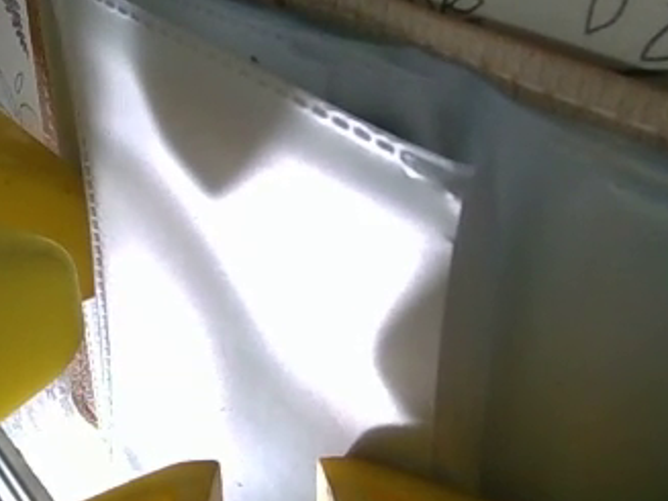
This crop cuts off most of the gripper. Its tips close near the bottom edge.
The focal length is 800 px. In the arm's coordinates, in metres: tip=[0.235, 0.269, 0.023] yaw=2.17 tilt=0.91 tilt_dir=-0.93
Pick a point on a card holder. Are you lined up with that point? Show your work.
Card holder: pixel (421, 19)
Spot straight below the gripper: (331, 459)
Gap right in the image ≈ 0.007 m
Gap up in the image ≈ 0.056 m
Image right, in the arm's axes = (cos(yaw), sin(yaw)) = (cos(2.17), sin(2.17)) = (-0.564, 0.826)
Image up, in the arm's axes = (-sin(yaw), cos(yaw)) = (-0.826, -0.564)
Move = gap right × image right + gap up × image up = 0.007 × (-0.564, 0.826) + 0.056 × (-0.826, -0.564) = (-0.050, -0.026) m
New position = tip + move = (0.235, 0.269) + (-0.050, -0.026) = (0.185, 0.243) m
Length of the move = √((-0.050)² + (-0.026)²) = 0.056 m
Lined up (within 0.02 m)? 0.056 ≥ 0.02, so no
